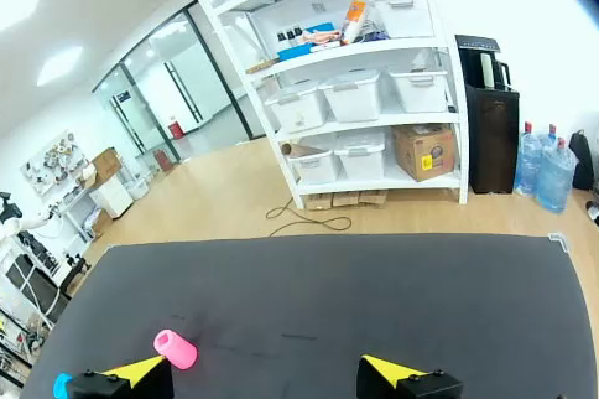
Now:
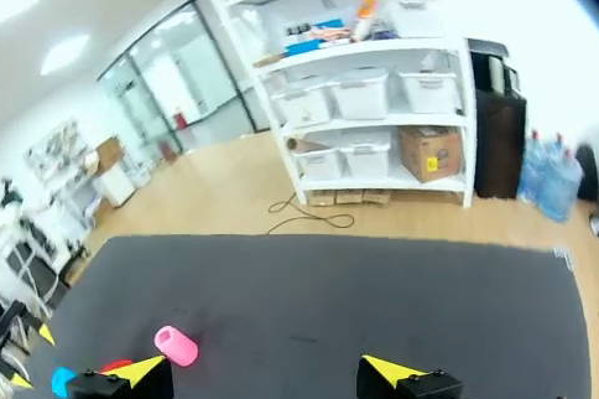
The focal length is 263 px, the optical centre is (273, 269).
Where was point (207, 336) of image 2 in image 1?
[205, 339]
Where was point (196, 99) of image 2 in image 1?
[191, 108]
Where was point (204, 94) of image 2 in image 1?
[199, 103]
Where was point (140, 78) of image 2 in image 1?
[135, 88]
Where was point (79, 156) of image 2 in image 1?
[77, 169]
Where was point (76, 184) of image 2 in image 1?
[74, 196]
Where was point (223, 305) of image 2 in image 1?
[221, 308]
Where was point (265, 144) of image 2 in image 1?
[261, 150]
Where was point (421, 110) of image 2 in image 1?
[413, 109]
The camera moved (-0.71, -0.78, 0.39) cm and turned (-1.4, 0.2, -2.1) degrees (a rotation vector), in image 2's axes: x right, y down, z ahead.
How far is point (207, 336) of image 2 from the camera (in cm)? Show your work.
In image 1: (205, 339)
Lens distortion: small
Without the rotation = (205, 339) rotated by (1.4, -0.2, 2.1) degrees = (202, 330)
Parallax in y = 330 − 336 = -6 px, too small to triangulate
Depth ≈ 36.7 cm
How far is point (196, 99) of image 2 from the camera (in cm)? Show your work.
In image 1: (191, 108)
Lens distortion: too large to triangulate
Depth ≈ 318.8 cm
